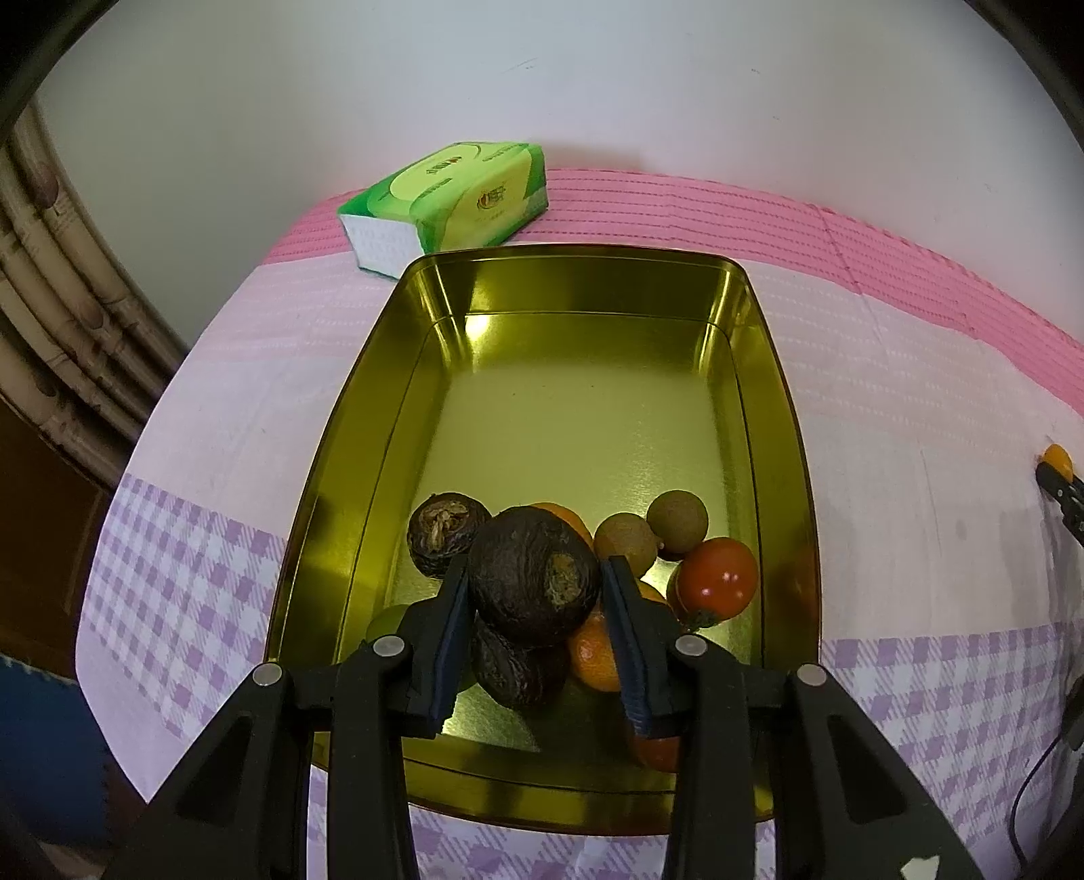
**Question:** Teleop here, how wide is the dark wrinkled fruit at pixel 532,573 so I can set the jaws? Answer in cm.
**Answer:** 3.7

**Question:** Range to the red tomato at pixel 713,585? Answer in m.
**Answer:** 0.128

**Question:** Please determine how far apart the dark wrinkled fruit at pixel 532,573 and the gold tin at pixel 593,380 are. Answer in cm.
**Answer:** 12.9

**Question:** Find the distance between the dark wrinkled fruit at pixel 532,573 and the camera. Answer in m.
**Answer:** 0.100

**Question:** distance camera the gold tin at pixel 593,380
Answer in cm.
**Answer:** 20.6

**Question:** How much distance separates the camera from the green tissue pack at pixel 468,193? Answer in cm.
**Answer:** 22.6

